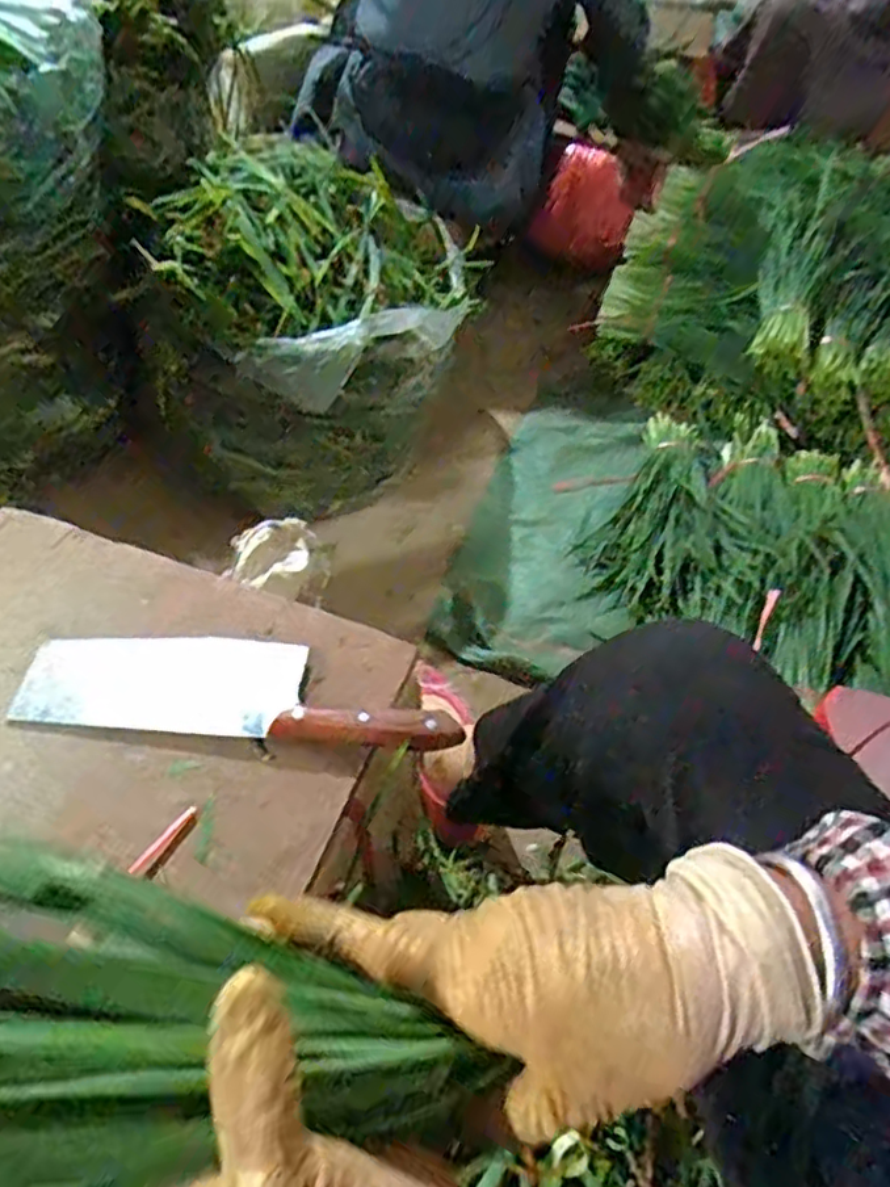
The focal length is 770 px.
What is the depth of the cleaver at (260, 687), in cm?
50.5
